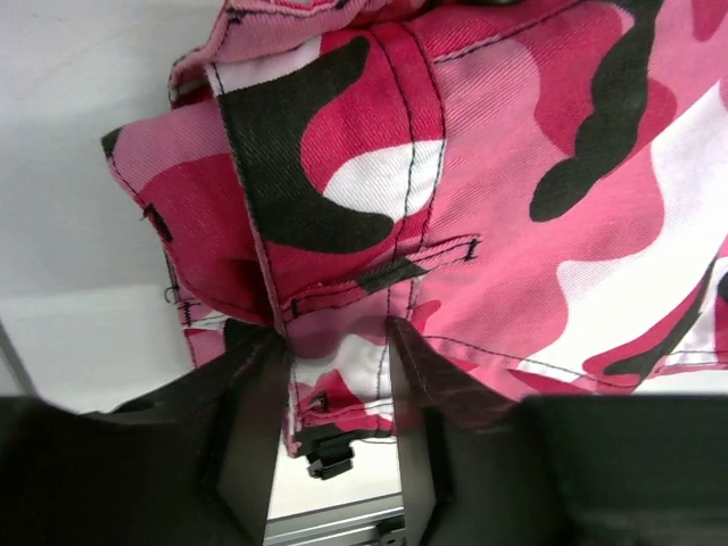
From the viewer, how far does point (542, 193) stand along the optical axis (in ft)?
0.408

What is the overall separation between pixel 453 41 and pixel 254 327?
0.325ft

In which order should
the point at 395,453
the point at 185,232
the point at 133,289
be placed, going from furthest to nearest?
the point at 395,453
the point at 133,289
the point at 185,232

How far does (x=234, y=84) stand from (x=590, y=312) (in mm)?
144

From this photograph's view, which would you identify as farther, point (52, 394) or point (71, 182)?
point (52, 394)

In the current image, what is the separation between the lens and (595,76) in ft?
0.342

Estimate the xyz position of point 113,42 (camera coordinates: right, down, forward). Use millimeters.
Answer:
(-64, -62, 117)

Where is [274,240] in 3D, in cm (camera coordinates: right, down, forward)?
(-1.8, -0.8, 10.0)

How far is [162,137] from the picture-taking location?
92mm

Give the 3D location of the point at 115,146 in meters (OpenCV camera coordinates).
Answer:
(-0.050, -0.027, 0.092)

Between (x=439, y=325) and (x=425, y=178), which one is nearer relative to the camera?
(x=425, y=178)

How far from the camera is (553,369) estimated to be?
0.580 ft

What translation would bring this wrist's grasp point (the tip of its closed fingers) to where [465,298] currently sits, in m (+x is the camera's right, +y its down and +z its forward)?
(0.043, -0.009, 0.003)

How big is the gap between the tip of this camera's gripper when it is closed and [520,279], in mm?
64

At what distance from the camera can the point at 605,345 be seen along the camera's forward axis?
0.173 m

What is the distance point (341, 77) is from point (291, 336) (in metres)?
0.071

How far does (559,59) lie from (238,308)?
0.325ft

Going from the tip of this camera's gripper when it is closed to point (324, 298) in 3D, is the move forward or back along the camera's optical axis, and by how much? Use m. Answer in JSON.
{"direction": "back", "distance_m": 0.030}

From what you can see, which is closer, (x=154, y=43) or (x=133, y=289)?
(x=154, y=43)

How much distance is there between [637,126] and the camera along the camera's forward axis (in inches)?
4.69

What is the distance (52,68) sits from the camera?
0.385 feet

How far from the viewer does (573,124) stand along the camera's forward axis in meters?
0.110

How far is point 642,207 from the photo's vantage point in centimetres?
14.2

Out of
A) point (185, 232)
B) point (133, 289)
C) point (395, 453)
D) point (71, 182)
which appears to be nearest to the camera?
point (185, 232)

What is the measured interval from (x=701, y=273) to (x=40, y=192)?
8.85 inches

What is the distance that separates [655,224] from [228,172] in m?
0.136

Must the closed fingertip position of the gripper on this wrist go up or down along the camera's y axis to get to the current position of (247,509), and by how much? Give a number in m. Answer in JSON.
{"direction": "down", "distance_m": 0.031}
